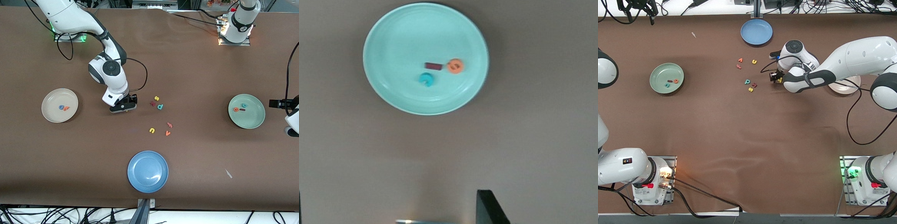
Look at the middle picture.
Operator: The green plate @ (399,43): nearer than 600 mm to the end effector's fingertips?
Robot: yes
